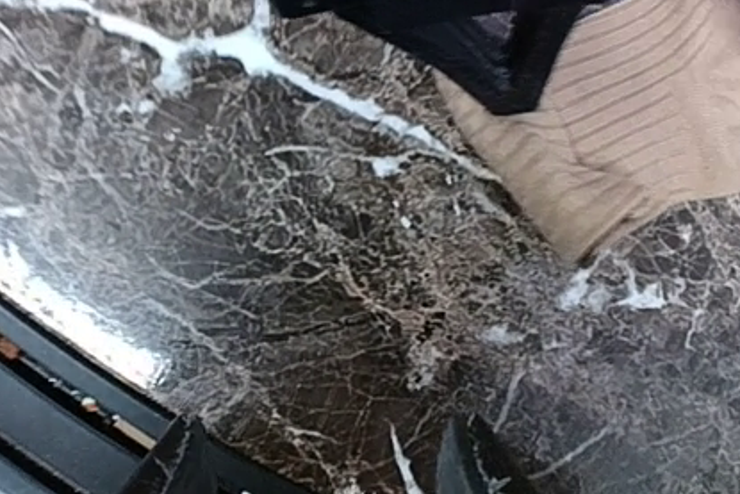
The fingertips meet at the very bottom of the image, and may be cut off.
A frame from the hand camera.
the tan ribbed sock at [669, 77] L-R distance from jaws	0.125 metres right
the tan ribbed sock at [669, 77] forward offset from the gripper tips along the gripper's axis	0.129 metres
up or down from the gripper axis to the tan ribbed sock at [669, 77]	up
